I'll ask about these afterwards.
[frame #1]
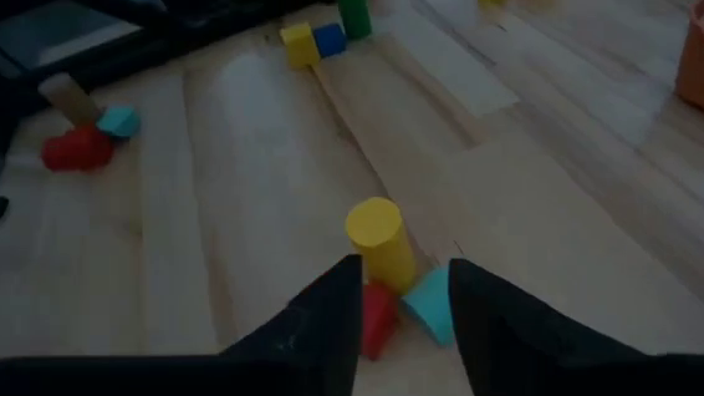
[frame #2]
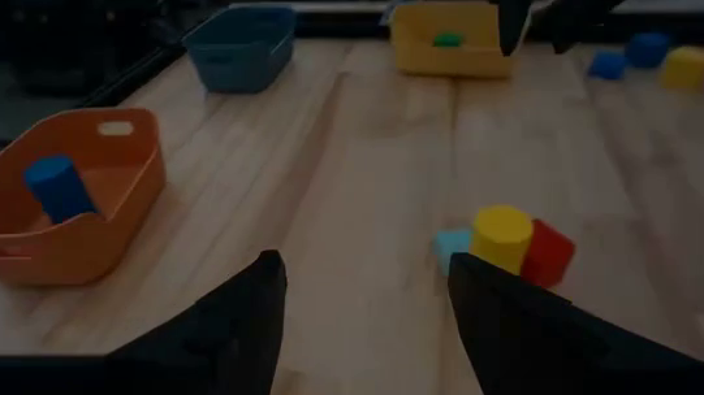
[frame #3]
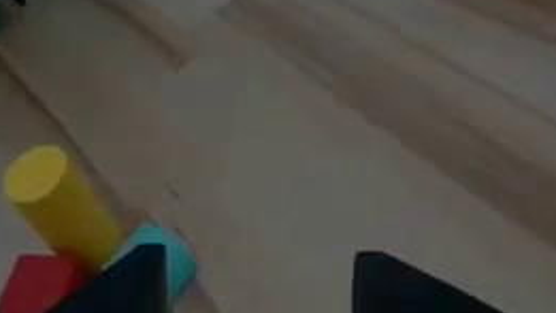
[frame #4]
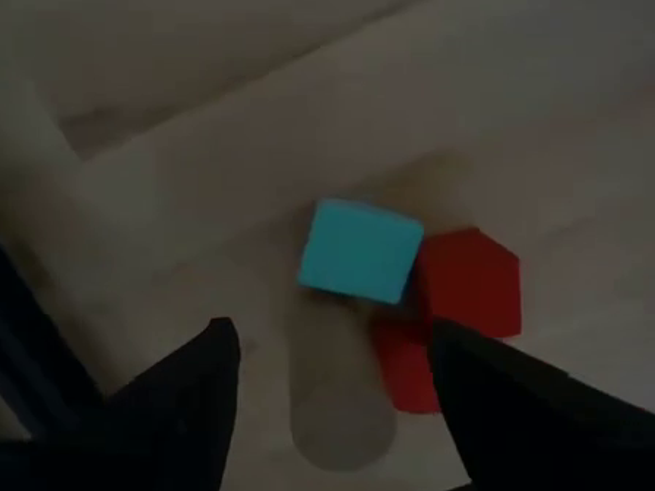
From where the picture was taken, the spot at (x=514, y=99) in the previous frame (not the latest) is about 32.5 cm away.
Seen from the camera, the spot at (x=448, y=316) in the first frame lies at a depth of 21.3 cm.
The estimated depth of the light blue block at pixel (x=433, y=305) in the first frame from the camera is 21.4 cm.
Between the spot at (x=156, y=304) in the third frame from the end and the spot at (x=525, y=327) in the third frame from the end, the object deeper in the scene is the spot at (x=156, y=304) in the third frame from the end.
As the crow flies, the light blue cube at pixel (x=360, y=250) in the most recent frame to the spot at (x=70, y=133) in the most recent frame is 10.5 cm.
